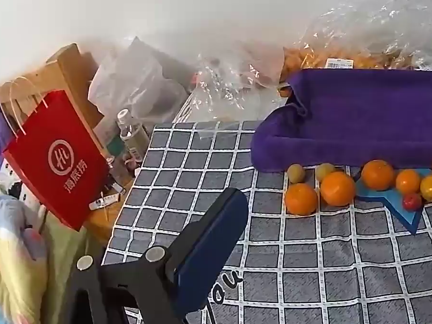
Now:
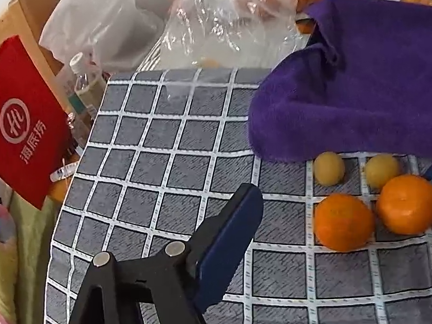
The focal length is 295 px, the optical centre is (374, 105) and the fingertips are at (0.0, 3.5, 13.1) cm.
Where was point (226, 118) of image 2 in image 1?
[237, 150]
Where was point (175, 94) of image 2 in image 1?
[204, 137]
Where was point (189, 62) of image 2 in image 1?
[211, 117]
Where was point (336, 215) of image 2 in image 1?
[295, 193]
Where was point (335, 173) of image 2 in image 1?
[298, 176]
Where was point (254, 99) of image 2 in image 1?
[253, 138]
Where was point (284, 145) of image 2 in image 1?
[271, 162]
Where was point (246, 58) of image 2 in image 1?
[248, 114]
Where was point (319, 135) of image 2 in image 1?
[290, 155]
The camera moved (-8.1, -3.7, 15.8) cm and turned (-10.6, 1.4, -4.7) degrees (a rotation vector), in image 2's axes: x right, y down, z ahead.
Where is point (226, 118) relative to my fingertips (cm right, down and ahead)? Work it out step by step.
In image 1: (237, 150)
Lens distortion: too large to triangulate
Depth by eye ≈ 25.0 cm
Right of the camera ≈ -13.8 cm
Down from the camera ≈ 1.2 cm
From the fingertips = (right, down, depth) − fingertips = (-13.8, 1.2, 25.0) − (0.0, 3.5, 13.1) = (-13.8, -2.3, 11.9) cm
If I closed now, would that point be between the fingertips? no
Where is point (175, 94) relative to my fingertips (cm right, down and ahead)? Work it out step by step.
In image 1: (204, 137)
Lens distortion: too large to triangulate
Depth by eye ≈ 25.3 cm
Right of the camera ≈ -20.5 cm
Down from the camera ≈ -1.1 cm
From the fingertips = (right, down, depth) − fingertips = (-20.5, -1.1, 25.3) − (0.0, 3.5, 13.1) = (-20.5, -4.6, 12.2) cm
If I closed now, would that point be between the fingertips? no
